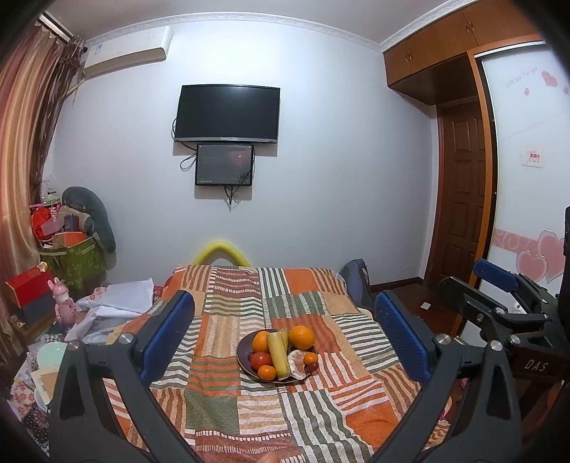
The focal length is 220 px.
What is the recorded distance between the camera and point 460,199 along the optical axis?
62.56 inches

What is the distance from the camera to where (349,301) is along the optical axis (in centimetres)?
77.2

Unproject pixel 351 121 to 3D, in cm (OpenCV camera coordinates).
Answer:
(54.2, -89.2, 160.4)

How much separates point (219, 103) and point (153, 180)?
71.9 centimetres

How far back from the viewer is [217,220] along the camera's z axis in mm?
1516

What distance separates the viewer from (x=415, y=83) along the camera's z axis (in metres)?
1.381

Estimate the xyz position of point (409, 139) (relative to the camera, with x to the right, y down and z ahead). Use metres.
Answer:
(1.202, -0.884, 1.772)

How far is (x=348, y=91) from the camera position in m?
1.544

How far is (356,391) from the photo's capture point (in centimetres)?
35.6

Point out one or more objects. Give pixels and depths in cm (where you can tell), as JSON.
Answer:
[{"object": "green box", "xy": [71, 264]}, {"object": "TV", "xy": [228, 114], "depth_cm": 131.4}, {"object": "dark bag", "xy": [356, 281], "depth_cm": 161.2}, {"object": "red tomato", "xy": [261, 360], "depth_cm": 40.2}, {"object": "pink toy", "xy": [62, 303]}, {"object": "striped patchwork cloth", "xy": [221, 392], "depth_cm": 33.8}]

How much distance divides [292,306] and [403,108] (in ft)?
6.864

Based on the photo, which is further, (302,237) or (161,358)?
(302,237)

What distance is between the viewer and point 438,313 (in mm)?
1522

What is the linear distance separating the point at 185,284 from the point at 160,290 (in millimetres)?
321

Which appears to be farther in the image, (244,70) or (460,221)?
(460,221)

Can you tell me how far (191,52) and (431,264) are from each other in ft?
9.848

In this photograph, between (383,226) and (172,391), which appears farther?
(383,226)

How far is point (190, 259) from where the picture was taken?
1517 millimetres
